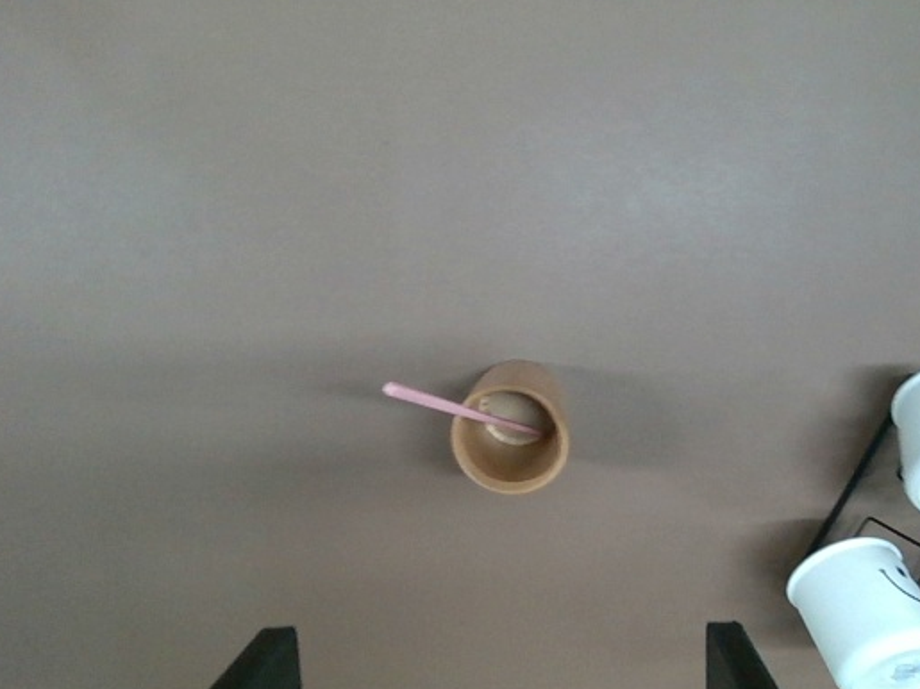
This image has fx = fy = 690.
Sideways, where's the brown cylinder compared to the fingertips? Tell me briefly. Answer: Close to 22mm to the left.
How far in front of the tool tip does the brown cylinder sit along the gripper's axis, ignoring sideways offset? Tell me briefly. Answer: Something like 385mm.
